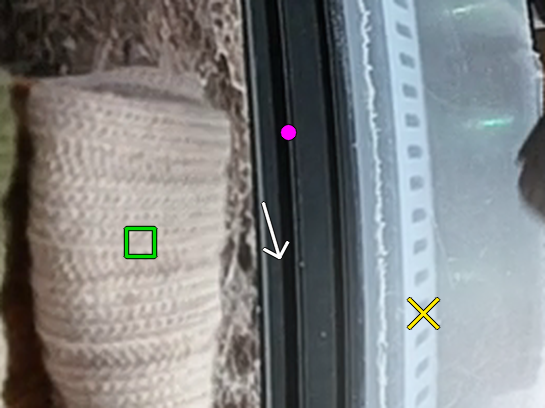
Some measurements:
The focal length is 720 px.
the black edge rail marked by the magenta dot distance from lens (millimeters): 176
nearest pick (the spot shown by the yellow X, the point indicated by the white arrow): point indicated by the white arrow
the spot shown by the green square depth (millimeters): 84
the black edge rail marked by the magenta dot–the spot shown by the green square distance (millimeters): 96
